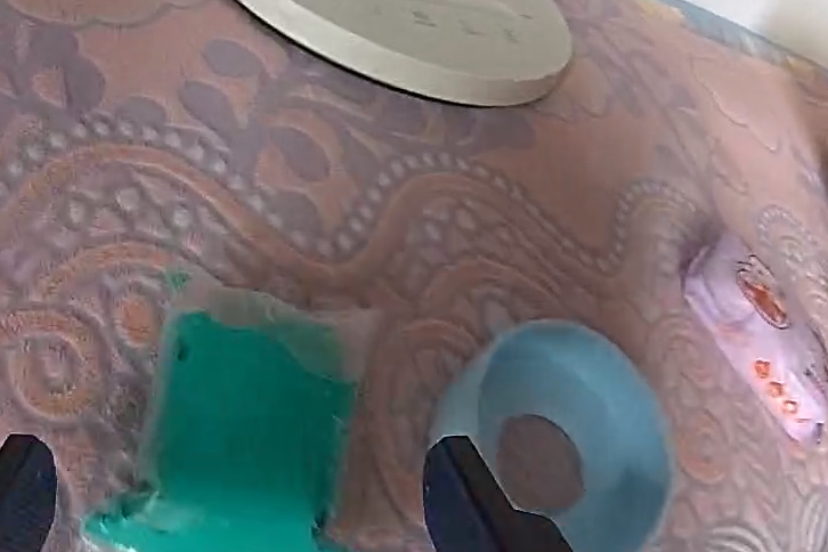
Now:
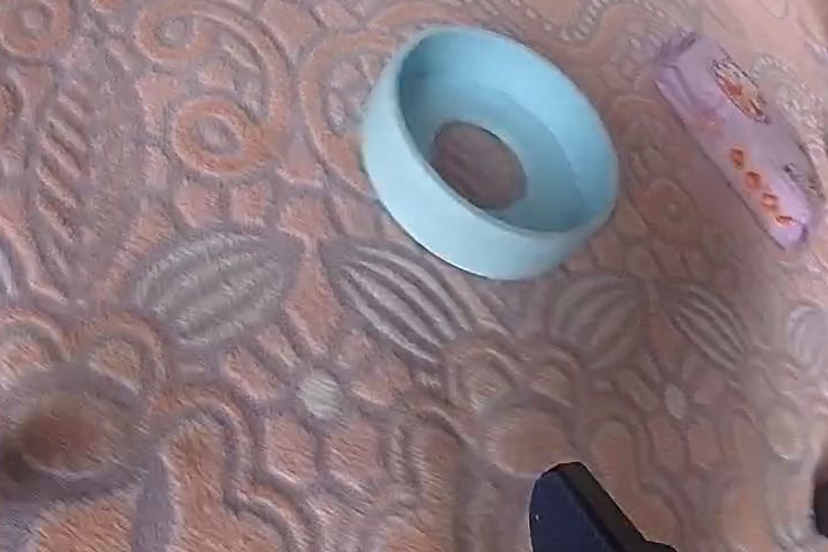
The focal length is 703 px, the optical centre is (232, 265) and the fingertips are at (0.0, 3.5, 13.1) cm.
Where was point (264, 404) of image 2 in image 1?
out of view
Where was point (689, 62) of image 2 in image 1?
[717, 271]
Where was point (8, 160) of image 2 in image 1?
out of view
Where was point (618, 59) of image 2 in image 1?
[650, 278]
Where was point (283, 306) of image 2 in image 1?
out of view
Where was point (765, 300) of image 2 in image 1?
[784, 505]
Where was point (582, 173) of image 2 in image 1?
[637, 459]
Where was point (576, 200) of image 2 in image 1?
[631, 479]
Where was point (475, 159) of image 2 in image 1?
[535, 455]
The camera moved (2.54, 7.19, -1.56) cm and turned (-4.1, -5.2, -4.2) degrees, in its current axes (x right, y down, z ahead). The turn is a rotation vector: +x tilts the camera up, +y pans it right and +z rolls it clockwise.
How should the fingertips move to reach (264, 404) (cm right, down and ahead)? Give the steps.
Same point in image 1: out of view, so can't triangulate
Estimated depth ≈ 13.4 cm
Right of the camera = (x - centre x) × depth / focal length = (264 - 232) × 13.4 / 703 = 0.6 cm
Down from the camera = (y - centre y) × depth / focal length = (404 - 265) × 13.4 / 703 = 2.6 cm
From the fingertips = (right, down, depth) - fingertips = (0.6, 2.6, 13.4) - (0.0, 3.5, 13.1) = (0.6, -0.9, 0.3) cm
Would the fingertips close on that exact spot? maybe
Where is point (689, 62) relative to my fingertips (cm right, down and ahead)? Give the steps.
Same point in image 1: (717, 271)
Lens distortion: too large to triangulate
Estimated depth ≈ 19.9 cm
Right of the camera ≈ 15.9 cm
Down from the camera ≈ -7.1 cm
From the fingertips = (right, down, depth) - fingertips = (15.9, -7.1, 19.9) - (0.0, 3.5, 13.1) = (15.9, -10.6, 6.8) cm
Would the fingertips close on that exact spot? no
